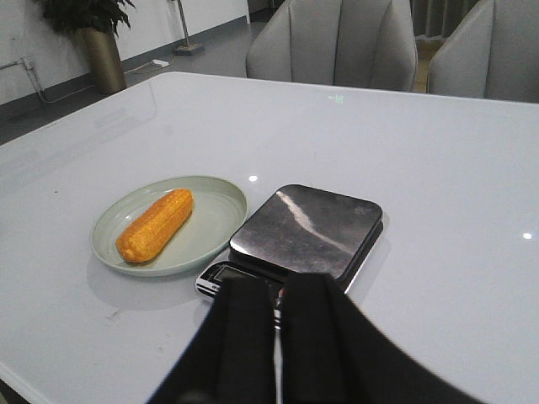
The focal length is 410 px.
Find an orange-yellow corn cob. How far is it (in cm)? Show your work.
Pixel: (145, 237)
Edge pixels: (145, 213), (170, 238)
Apparent size = √((170 - 145)² + (238 - 213)²) = 35 px
Physical size ≈ 4.3 cm
Depth = focal length · physical size / apparent size = 410 · 4.3 / 35 = 50.4 cm
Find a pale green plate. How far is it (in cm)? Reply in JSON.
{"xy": [220, 210], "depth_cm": 55.7}
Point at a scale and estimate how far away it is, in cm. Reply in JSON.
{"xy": [307, 229], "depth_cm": 45.5}
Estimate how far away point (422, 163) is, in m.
0.62
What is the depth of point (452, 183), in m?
0.56
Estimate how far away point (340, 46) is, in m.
1.19
